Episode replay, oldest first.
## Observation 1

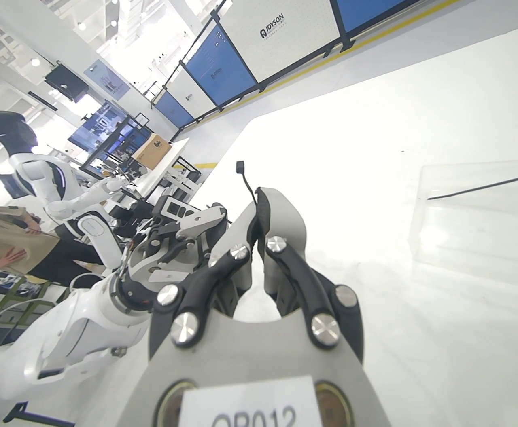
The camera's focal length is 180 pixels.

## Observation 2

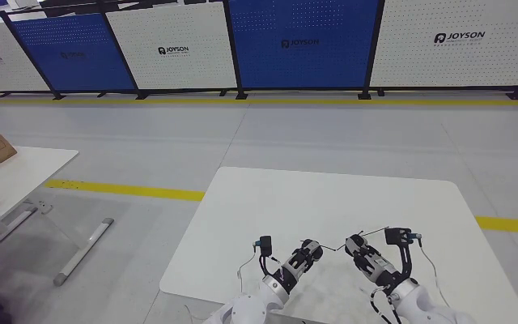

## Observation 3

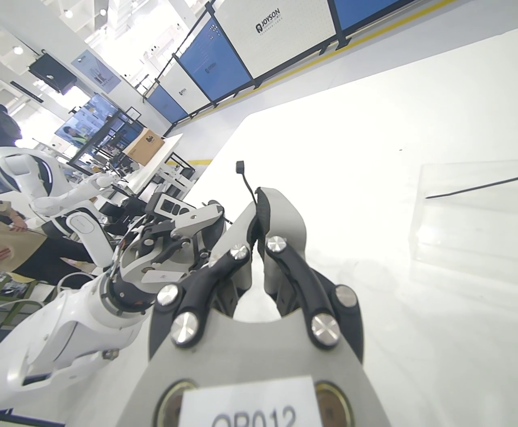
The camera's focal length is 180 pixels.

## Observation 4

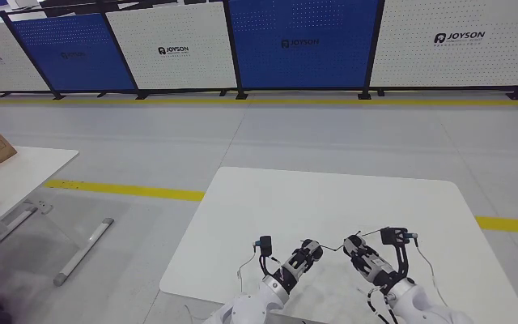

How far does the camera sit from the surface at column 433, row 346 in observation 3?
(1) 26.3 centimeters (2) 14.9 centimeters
(2) 14.9 centimeters

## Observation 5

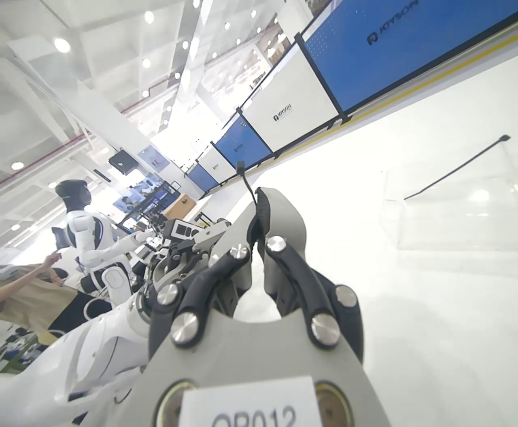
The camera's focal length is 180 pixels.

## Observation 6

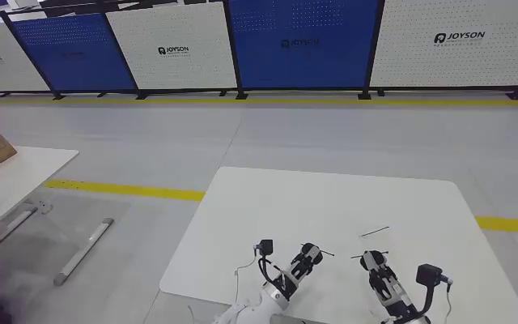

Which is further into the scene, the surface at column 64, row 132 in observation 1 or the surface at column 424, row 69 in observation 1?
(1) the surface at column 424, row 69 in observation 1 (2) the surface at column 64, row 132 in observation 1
(2) the surface at column 64, row 132 in observation 1

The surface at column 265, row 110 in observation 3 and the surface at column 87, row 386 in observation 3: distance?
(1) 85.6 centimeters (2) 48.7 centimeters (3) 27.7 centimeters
(1) 85.6 centimeters

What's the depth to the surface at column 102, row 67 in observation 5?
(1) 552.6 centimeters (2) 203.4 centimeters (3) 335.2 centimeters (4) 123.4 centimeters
(3) 335.2 centimeters

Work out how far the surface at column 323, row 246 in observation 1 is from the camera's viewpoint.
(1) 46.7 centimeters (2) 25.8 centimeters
(2) 25.8 centimeters

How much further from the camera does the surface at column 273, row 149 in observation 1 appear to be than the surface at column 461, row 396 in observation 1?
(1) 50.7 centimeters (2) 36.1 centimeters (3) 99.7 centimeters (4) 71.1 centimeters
(2) 36.1 centimeters

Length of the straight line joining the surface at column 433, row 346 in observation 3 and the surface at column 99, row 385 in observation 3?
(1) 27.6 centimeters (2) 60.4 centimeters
(2) 60.4 centimeters

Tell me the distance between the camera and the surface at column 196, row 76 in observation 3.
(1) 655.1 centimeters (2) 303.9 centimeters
(2) 303.9 centimeters

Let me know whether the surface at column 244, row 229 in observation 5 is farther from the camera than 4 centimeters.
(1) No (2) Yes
(2) Yes

